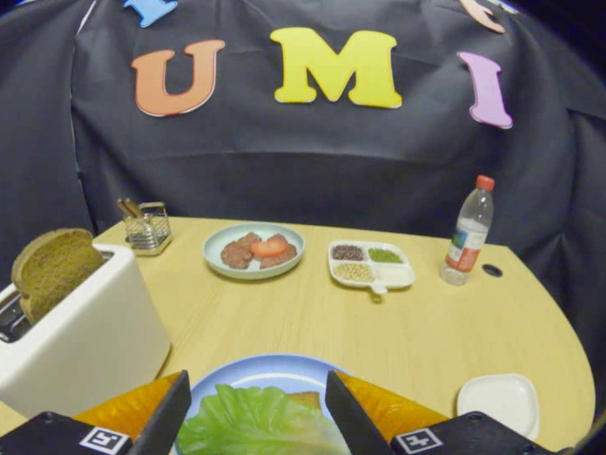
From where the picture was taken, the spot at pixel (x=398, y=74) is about 62.1 cm away.
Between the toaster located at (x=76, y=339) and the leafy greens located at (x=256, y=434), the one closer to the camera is the toaster.
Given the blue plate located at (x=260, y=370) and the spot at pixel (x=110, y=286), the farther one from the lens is the blue plate located at (x=260, y=370).
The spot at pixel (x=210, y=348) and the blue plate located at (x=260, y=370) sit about 8.2 cm from each other.
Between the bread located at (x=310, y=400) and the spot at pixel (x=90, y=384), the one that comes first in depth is the spot at pixel (x=90, y=384).
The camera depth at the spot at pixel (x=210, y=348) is 29.4 cm.
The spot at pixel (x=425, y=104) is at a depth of 64.9 cm.
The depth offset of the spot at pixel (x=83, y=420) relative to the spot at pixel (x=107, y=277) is -13.2 cm.
